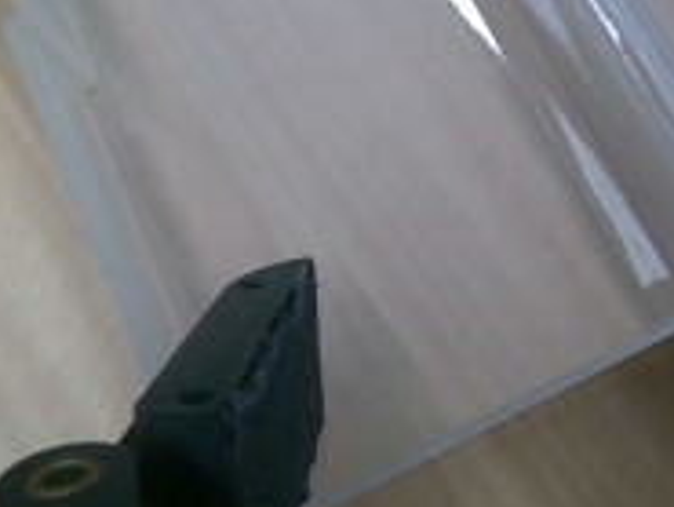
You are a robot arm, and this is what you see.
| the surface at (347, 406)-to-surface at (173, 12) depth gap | 0.8 in |
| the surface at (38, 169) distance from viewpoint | 4.9 in |
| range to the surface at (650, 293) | 4.3 in |
